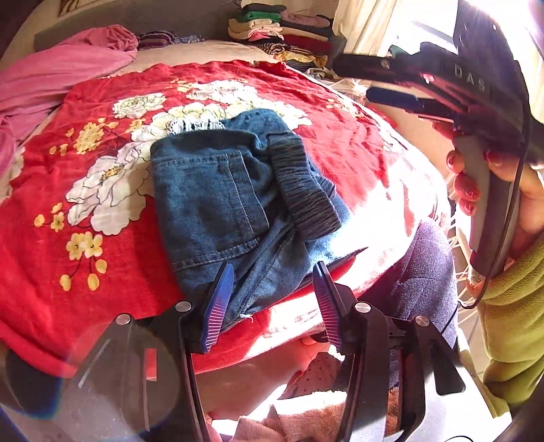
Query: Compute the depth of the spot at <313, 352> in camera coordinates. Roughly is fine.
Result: Close to 21 in.
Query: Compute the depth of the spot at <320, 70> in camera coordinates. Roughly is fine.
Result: Close to 57 in.
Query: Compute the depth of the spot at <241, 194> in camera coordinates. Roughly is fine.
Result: Close to 6 in.
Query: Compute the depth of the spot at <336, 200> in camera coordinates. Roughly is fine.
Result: Close to 9 in.
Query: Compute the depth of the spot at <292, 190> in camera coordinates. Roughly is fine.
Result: Close to 7 in.
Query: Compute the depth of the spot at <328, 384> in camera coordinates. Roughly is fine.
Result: Close to 10 in.
